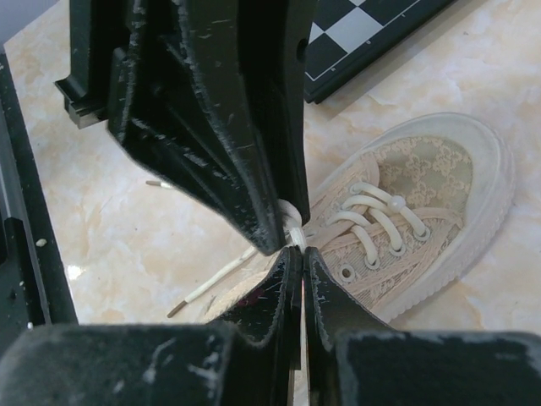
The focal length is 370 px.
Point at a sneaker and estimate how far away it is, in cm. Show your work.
Pixel: (410, 206)
Opposite edges: (367, 145), (465, 268)
Span in the image = √((465 − 367)² + (268 − 145)²) = 157 px
Real span ≈ 9.1 cm
Depth = focal length × real span ÷ span in the image = 370 × 9.1 ÷ 157 = 21.4 cm
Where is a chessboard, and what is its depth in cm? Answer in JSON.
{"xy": [360, 27], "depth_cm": 30.1}
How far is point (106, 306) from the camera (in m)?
0.300
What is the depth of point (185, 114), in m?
0.131
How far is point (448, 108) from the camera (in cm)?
27.4
